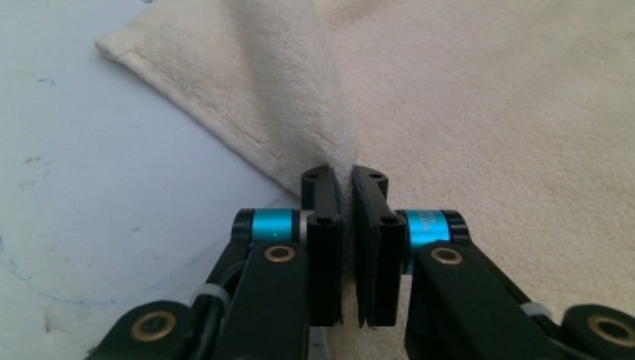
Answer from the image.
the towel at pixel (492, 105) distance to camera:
15 cm
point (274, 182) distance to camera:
11 cm
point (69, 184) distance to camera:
11 cm
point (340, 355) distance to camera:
8 cm
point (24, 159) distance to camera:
11 cm
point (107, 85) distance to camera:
13 cm
